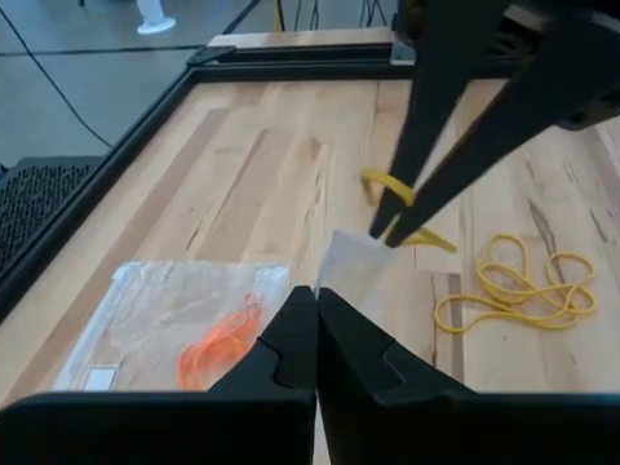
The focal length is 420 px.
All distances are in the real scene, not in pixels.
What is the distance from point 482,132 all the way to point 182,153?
1.376 ft

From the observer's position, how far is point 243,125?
51.3 centimetres

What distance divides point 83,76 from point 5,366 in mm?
2791

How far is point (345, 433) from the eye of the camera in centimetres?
7.3

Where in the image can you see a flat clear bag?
(177, 304)

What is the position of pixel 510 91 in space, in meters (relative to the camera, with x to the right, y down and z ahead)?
(0.053, -0.037, 0.115)

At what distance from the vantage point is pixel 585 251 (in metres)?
0.33

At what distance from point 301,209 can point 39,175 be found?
63.2 centimetres

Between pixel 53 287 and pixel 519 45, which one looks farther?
pixel 53 287

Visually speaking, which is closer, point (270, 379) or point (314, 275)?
point (270, 379)

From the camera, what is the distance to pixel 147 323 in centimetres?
31.5

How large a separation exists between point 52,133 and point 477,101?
2.22m

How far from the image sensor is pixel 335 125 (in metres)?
0.49

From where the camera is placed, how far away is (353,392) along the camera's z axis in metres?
0.07

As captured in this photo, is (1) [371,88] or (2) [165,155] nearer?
(2) [165,155]

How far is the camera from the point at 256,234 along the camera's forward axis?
376mm

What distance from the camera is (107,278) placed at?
0.35m

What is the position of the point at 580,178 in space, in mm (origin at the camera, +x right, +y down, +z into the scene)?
(239, -48, 390)
